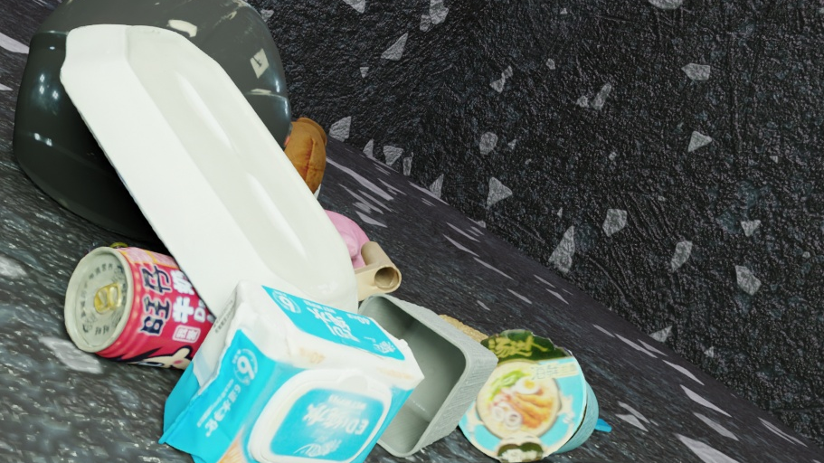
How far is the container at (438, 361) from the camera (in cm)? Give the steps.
Opposite edges: (401, 299), (401, 457)
Real size parallel to the image plane: about 11.9 cm
Size in the image = 457 - 299 = 158 px
Focal length: about 830 px
Distance = focal length * real size / size in the image = 830 * 11.9 / 158 = 62.5 cm
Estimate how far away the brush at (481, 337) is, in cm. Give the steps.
Opposite edges: (446, 314), (609, 430)
Real size parallel to the image plane: about 22.5 cm
Size in the image = sqrt((609 - 446)^2 + (430 - 314)^2) = 200 px
Distance = focal length * real size / size in the image = 830 * 22.5 / 200 = 93.4 cm
